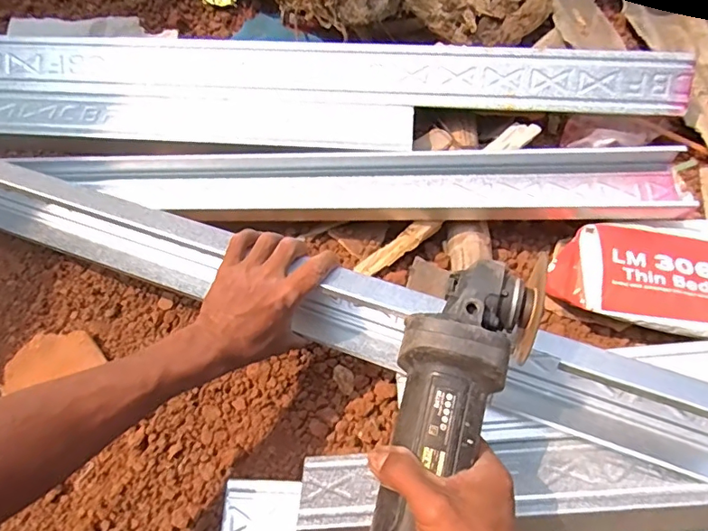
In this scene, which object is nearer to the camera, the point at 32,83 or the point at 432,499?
the point at 432,499

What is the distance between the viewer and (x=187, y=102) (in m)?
0.647

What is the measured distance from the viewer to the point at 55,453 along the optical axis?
322mm

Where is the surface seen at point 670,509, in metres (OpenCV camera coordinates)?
(0.250, 0.193, 0.411)

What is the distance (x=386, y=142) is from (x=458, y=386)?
36.9cm

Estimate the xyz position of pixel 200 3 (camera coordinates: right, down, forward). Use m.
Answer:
(-0.230, -0.392, 0.758)

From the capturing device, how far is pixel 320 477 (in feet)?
1.506

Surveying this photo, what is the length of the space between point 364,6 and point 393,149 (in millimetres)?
191

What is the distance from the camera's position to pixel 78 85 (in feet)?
2.191

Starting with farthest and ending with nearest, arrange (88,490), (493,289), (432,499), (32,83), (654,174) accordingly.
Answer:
(32,83)
(654,174)
(88,490)
(493,289)
(432,499)

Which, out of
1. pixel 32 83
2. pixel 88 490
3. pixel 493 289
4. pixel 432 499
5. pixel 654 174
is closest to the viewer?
pixel 432 499

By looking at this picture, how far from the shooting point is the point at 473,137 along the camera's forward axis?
2.243 ft

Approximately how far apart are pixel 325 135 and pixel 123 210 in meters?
0.263

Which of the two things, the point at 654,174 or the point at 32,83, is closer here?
the point at 654,174

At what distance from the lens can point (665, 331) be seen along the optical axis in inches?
21.59

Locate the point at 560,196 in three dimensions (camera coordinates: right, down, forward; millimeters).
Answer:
(240, -81, 603)

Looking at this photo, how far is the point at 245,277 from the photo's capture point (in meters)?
0.432

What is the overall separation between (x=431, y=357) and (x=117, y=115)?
1.762ft

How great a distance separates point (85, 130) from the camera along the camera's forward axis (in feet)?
2.057

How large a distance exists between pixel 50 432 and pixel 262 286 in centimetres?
18.2

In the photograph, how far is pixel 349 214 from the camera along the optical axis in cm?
63.3

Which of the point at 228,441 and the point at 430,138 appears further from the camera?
the point at 430,138
